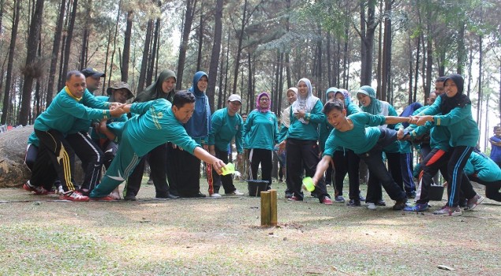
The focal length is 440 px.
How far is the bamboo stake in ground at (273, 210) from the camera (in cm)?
412.5
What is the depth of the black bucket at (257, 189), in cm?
728.9
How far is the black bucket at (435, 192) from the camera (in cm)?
683.2
